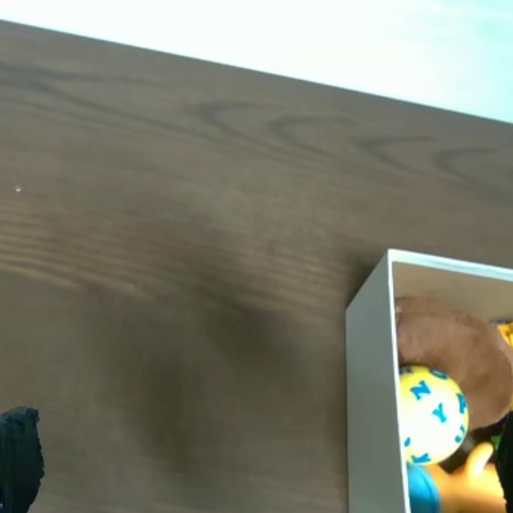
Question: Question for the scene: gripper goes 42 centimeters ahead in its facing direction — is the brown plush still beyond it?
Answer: No

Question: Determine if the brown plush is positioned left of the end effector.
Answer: No

